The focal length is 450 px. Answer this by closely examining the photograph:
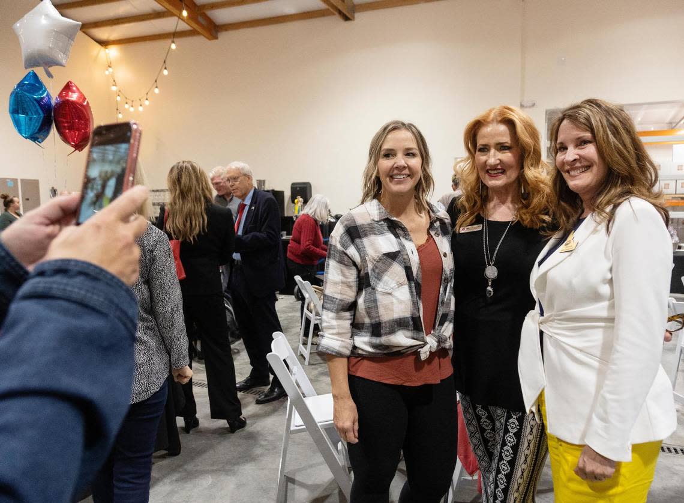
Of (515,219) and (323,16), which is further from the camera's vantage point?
(323,16)

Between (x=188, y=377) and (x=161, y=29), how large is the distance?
29.9ft

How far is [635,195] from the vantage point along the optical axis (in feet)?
3.73

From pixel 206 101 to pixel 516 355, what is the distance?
8886 mm

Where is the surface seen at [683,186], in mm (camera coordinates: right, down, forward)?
(4343, -824, 5766)

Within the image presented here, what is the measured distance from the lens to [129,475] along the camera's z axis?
1563 millimetres

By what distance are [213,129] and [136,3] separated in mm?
2448

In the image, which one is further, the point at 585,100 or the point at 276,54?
the point at 276,54

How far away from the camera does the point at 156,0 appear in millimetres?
7055

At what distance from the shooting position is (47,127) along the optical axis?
3.10 m

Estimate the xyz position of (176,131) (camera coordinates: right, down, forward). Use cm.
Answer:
(-337, -243, 925)

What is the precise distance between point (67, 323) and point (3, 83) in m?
8.79

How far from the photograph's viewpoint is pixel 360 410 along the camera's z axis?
1.41 metres

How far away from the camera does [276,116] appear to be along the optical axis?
8664 millimetres

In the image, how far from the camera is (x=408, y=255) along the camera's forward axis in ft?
4.70

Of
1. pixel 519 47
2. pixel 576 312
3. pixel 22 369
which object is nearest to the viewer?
pixel 22 369

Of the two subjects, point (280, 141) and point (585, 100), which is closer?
point (585, 100)

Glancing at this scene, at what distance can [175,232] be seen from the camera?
2.68 m

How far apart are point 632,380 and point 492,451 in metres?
0.65

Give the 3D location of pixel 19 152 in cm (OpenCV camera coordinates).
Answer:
(-523, -161, 736)

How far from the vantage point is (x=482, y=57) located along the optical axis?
736 centimetres

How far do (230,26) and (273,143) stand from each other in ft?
7.82

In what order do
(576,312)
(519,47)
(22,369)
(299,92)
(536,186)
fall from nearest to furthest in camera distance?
(22,369) < (576,312) < (536,186) < (519,47) < (299,92)
